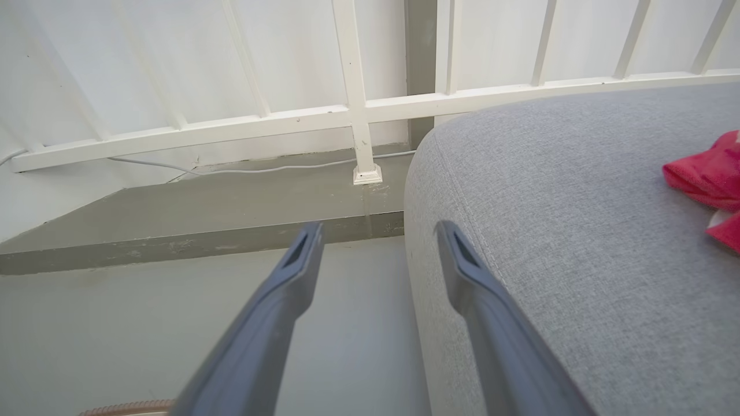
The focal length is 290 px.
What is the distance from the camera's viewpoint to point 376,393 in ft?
1.331

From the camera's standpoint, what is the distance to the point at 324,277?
1.896 ft

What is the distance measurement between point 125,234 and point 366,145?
1.961 feet

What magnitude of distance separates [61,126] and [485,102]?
101.4cm

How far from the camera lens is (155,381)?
449 millimetres

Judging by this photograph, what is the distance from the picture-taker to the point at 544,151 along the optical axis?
22.9cm

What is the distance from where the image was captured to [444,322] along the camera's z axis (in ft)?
0.666

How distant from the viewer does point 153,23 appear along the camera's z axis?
0.681 m

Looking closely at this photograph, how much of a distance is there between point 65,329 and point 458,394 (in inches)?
30.85

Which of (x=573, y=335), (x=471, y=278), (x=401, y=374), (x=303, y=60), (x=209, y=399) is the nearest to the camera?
(x=209, y=399)

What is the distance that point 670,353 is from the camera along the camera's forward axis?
4.34 inches

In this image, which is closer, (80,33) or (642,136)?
(642,136)

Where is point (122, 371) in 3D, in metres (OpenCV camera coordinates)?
(-0.428, 0.284, 0.466)

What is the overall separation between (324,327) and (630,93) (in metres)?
0.527

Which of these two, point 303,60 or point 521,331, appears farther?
point 303,60

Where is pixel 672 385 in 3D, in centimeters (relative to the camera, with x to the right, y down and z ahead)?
(11.9, 7.0, 10.3)

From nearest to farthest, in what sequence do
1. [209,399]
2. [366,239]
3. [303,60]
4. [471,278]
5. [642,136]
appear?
[209,399], [471,278], [642,136], [366,239], [303,60]

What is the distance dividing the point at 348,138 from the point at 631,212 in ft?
2.537

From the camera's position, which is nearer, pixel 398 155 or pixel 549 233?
pixel 549 233

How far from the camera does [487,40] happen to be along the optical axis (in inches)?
28.44

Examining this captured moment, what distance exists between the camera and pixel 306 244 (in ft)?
0.308

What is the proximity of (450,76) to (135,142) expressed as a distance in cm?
69.7

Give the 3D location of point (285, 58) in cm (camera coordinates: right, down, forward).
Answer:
(-22.4, -40.2, 74.8)
